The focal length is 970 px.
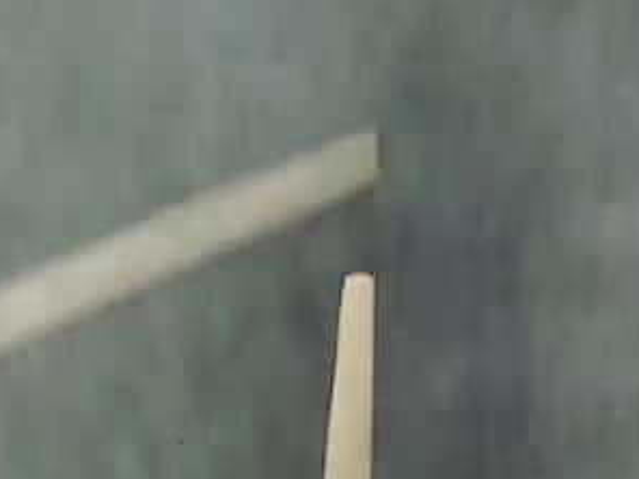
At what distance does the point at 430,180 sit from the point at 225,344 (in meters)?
0.054

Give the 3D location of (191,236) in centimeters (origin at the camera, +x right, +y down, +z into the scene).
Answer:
(-2.7, 0.0, 20.8)

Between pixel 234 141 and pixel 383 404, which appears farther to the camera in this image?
pixel 234 141

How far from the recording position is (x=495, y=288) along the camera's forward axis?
0.192 meters

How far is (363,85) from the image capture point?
21.4 cm

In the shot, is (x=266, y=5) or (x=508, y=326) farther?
(x=266, y=5)

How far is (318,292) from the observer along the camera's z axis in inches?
7.82

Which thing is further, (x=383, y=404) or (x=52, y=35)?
(x=52, y=35)

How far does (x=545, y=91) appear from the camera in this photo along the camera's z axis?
0.206m

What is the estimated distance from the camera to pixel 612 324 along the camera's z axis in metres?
0.185

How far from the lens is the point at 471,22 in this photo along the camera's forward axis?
0.705ft

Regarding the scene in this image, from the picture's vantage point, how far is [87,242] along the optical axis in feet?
0.696

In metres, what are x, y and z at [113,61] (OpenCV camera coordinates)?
(-0.045, -0.039, 0.228)

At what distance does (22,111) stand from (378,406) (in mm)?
105

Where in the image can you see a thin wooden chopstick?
(348, 382)

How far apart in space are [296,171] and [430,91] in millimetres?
33

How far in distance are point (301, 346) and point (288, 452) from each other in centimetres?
2.1

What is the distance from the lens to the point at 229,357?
197mm
